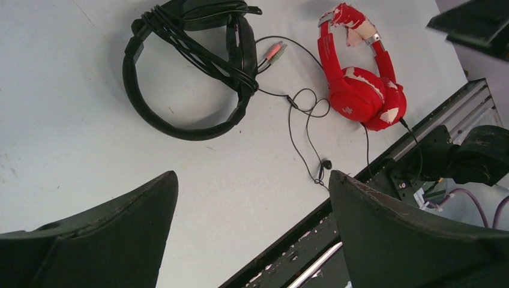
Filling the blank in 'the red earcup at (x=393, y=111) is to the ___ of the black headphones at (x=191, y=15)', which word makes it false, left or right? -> left
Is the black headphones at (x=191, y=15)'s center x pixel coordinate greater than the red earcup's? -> no
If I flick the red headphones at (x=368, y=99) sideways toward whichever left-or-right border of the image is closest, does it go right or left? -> right
